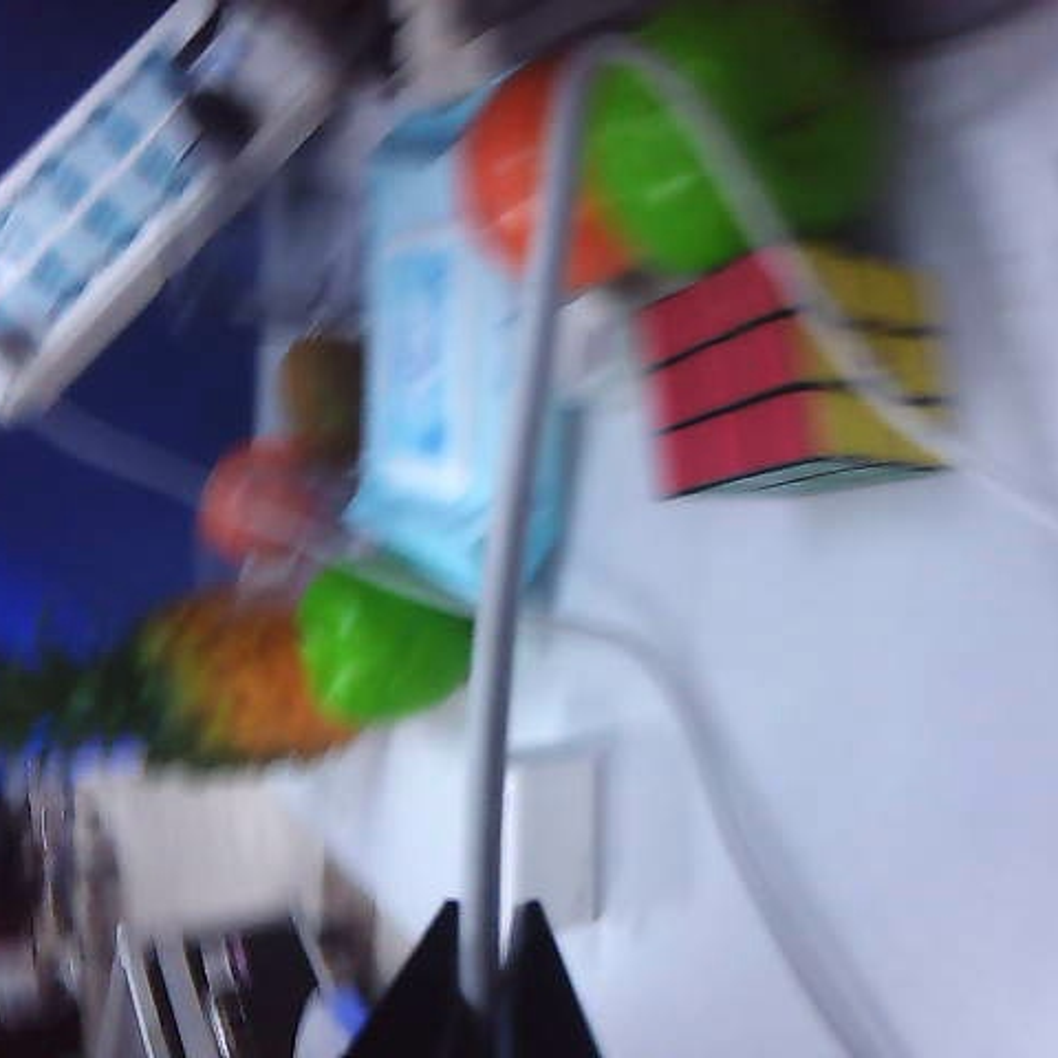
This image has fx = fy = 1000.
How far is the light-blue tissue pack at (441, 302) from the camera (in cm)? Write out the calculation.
Actual size ≈ 19.2 cm
Endpoints: (424, 573), (454, 107)
Size in pixels = √((454 - 424)² + (573 - 107)²) = 467 px
Distance from the camera = focal length × actual size / size in pixels = 1000 × 19.2 / 467 = 41.1 cm
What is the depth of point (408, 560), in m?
0.442
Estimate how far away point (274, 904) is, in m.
2.626
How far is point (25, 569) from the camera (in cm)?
63.8
